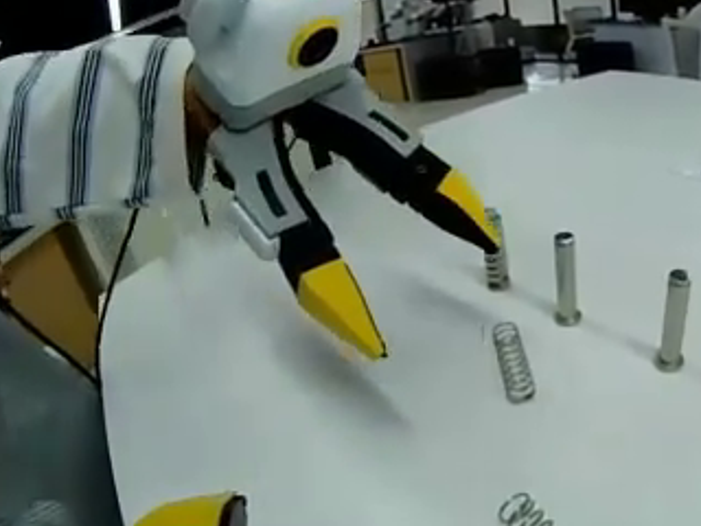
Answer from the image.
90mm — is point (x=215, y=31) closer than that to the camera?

no

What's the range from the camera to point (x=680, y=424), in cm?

16.7cm

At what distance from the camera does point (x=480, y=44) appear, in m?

4.829m

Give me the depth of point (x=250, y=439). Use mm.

260mm

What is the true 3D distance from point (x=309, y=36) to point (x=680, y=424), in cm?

24.7cm

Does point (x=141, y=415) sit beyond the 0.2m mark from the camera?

yes

